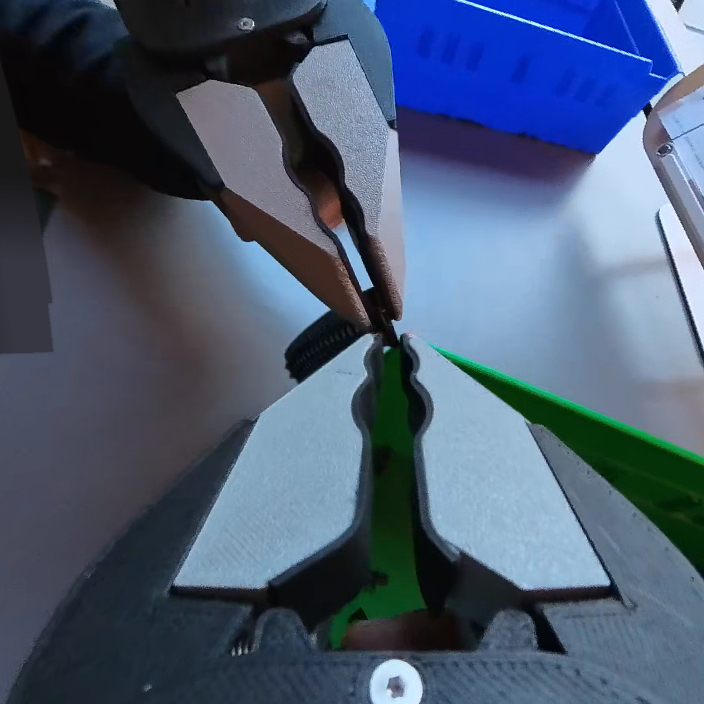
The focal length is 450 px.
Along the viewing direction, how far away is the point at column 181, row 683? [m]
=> Around 0.050 metres.
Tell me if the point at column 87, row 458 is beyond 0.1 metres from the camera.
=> Yes.
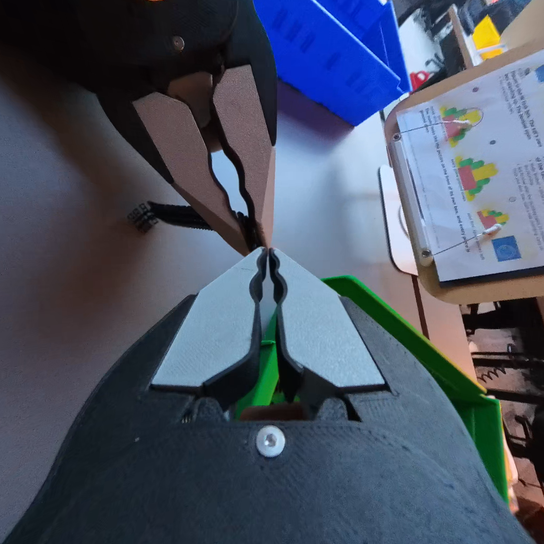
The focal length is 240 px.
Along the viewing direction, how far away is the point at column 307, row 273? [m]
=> Around 0.110 metres.
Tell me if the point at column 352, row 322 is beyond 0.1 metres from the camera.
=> No.
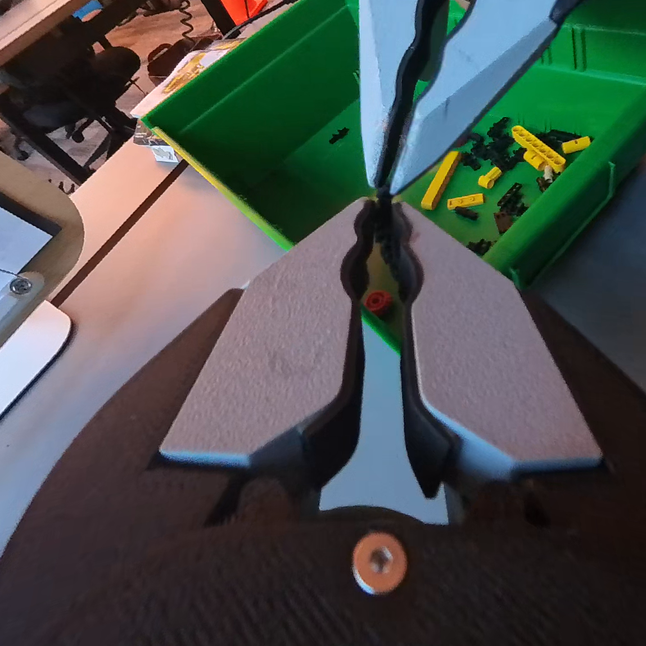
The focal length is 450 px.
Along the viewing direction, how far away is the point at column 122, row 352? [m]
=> Around 0.377 metres.
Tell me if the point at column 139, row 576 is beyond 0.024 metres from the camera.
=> Yes.
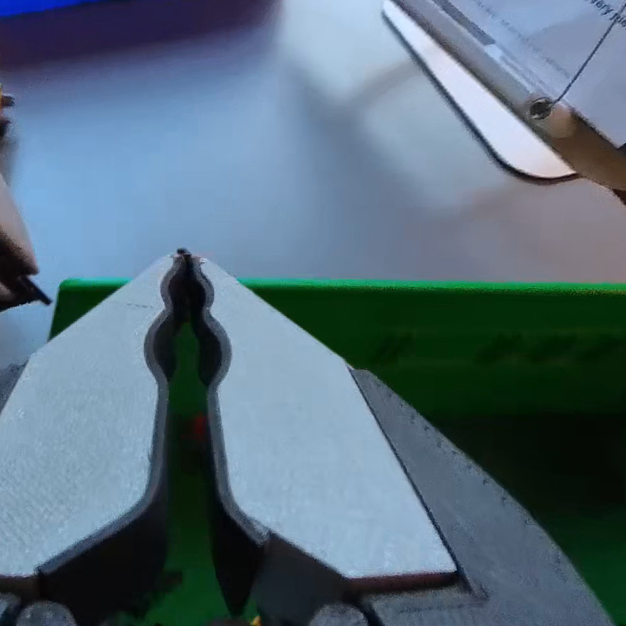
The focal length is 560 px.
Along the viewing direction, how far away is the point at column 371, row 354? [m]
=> Around 0.255 metres.
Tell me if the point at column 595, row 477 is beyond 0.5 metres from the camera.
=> No.
